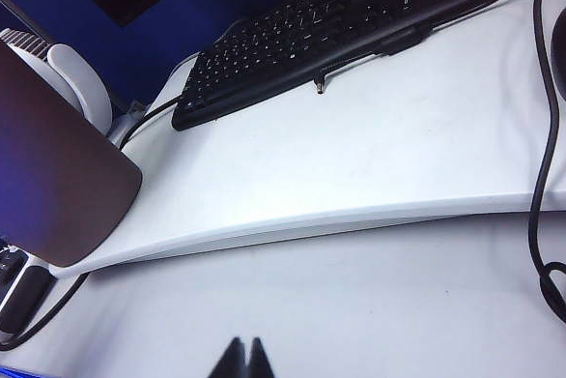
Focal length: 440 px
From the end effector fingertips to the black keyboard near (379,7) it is 15.9 inches.
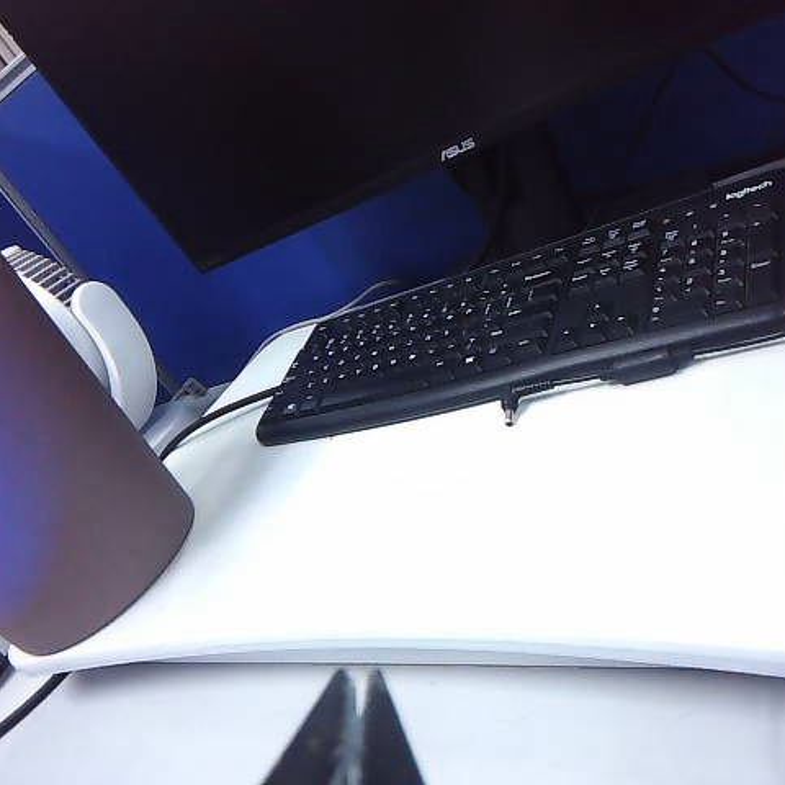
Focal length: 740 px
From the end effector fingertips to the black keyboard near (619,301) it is 16.3 inches.
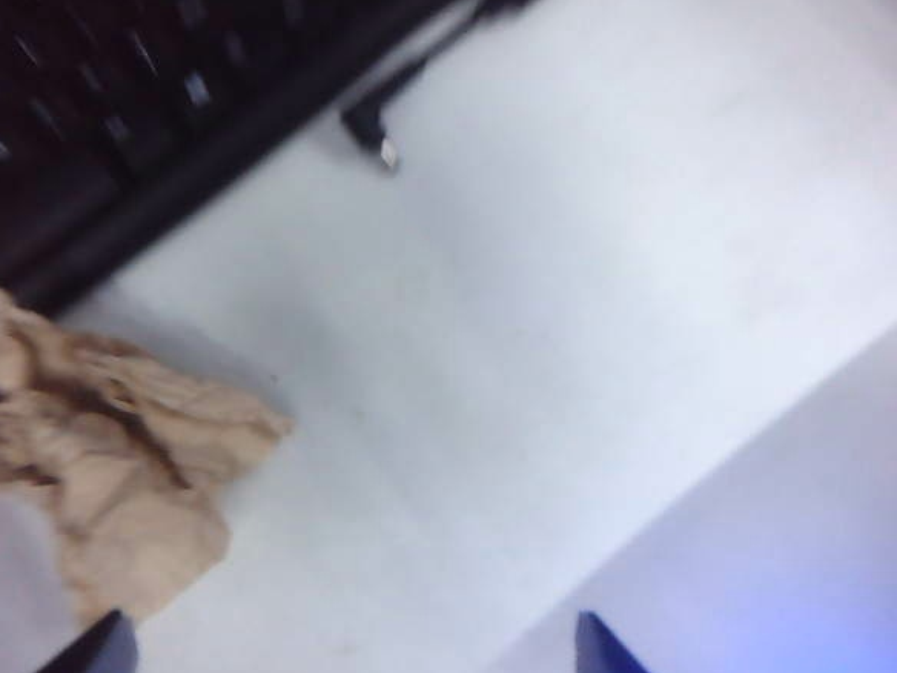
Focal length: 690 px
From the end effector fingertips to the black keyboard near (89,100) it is 7.7 inches.
